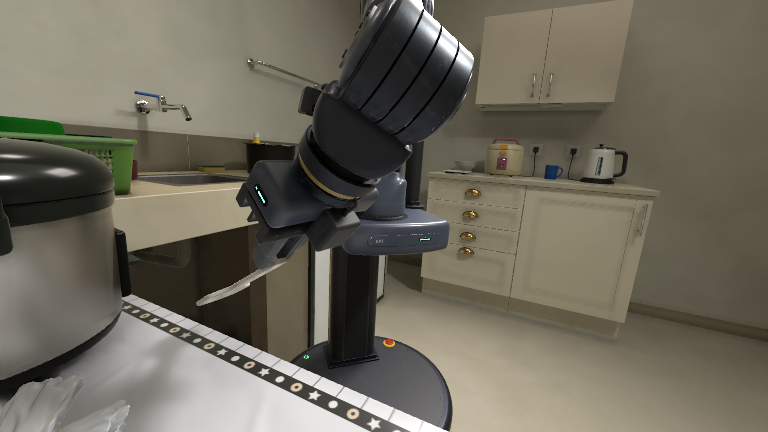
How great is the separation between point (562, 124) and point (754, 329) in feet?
5.702

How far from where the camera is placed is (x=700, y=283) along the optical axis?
6.451 ft

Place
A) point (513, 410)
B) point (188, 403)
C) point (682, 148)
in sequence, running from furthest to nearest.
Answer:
point (682, 148)
point (513, 410)
point (188, 403)

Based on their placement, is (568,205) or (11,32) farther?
(568,205)

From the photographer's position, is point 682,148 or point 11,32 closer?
point 11,32

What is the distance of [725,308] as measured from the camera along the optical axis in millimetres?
1933

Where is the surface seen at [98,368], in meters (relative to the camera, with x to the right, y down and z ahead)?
(-0.352, 0.188, 0.371)

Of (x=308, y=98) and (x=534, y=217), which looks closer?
(x=308, y=98)

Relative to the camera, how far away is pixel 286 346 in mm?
1274

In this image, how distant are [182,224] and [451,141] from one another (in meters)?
2.121

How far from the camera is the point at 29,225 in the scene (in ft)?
1.022

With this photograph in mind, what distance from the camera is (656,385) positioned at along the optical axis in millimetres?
1432

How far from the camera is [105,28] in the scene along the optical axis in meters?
1.086

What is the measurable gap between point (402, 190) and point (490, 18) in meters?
1.849

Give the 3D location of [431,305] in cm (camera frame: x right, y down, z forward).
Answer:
(32.8, 61.8, 207.8)

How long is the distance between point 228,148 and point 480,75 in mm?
1665

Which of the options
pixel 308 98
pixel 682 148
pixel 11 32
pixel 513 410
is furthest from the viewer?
pixel 682 148

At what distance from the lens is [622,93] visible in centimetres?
198.5

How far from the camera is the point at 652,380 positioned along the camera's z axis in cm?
146.5

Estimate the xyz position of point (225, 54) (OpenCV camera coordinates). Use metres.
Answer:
(-0.794, -0.809, 1.507)

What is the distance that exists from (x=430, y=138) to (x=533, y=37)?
3.230ft

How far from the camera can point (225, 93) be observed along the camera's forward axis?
1.536 m

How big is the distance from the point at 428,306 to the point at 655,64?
2.115m
